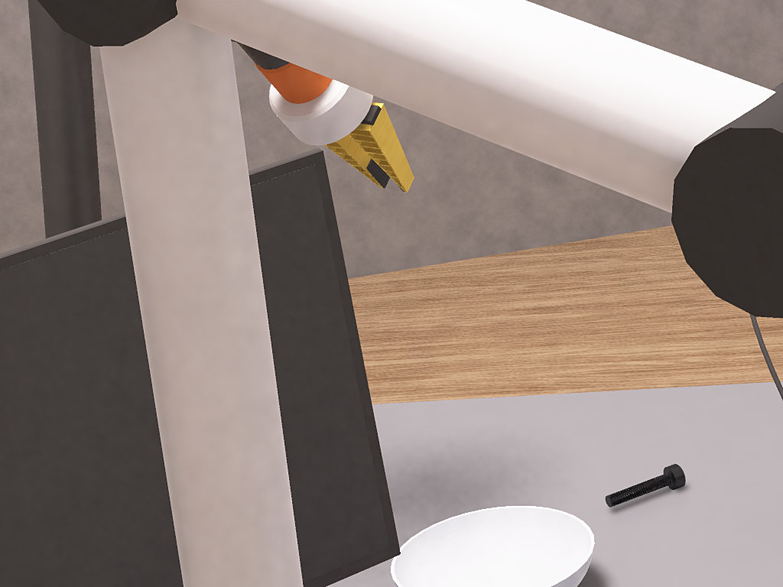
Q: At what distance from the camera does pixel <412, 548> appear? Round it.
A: 2.0 m
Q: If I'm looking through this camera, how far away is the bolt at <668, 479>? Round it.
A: 2.1 m
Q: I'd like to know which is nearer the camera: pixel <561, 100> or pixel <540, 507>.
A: Pixel <561, 100>
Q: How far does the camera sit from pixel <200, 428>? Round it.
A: 1.4 m
